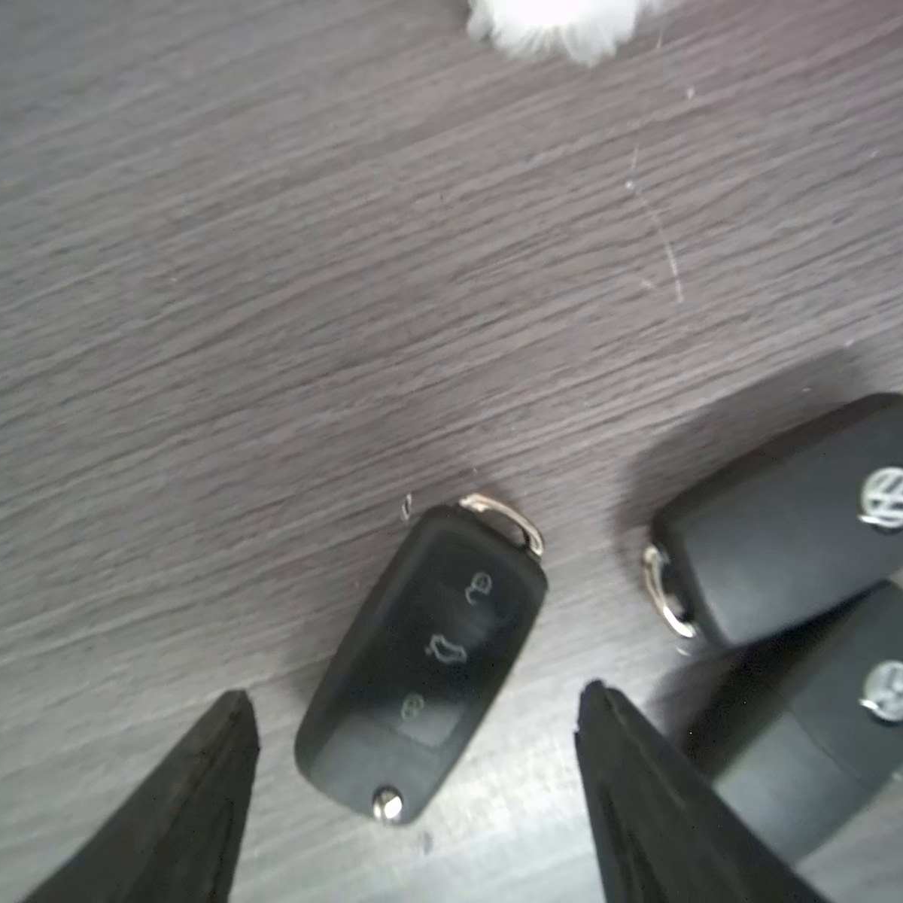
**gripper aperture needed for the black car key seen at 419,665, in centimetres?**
3.3 cm

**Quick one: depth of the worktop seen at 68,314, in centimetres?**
11.3 cm

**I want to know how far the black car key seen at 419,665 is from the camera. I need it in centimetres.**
10.2 cm

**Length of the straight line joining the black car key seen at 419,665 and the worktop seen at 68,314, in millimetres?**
105 mm

